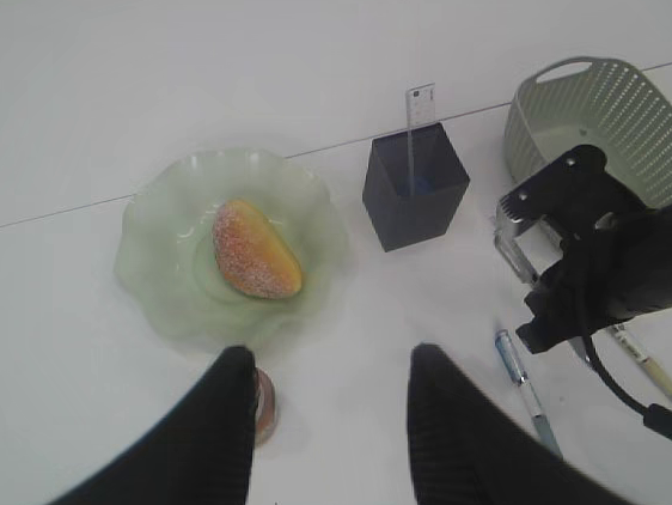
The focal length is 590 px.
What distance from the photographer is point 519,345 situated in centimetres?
58.9

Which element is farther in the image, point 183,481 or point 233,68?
point 233,68

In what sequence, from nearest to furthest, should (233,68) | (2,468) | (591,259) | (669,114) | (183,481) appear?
(183,481) < (591,259) < (2,468) < (669,114) < (233,68)

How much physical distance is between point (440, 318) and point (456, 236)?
9.8cm

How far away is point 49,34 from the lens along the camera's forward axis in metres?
0.742

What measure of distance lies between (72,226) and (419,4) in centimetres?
52.7

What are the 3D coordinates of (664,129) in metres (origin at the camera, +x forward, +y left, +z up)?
(0.630, -0.346, 0.130)

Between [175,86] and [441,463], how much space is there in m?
0.696

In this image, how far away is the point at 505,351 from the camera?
0.577 m

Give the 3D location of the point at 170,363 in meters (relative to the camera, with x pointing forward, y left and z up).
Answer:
(0.566, 0.159, -0.106)

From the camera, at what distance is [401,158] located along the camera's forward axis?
59.0 cm

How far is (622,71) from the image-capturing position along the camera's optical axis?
644mm

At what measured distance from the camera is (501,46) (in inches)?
30.11

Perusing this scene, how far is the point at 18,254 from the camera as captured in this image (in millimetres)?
608

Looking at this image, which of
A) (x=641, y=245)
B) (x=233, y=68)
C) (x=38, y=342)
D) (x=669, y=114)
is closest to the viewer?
(x=641, y=245)

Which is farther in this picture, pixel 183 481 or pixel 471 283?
pixel 471 283

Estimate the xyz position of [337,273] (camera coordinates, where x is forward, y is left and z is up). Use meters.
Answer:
(0.615, -0.002, -0.022)

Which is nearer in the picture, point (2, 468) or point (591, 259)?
point (591, 259)

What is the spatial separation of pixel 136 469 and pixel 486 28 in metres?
0.805

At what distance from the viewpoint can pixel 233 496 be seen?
10.1 centimetres

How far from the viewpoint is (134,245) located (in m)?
0.566

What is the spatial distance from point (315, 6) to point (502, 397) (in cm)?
54.6

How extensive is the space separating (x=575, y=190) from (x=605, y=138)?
36.0 centimetres
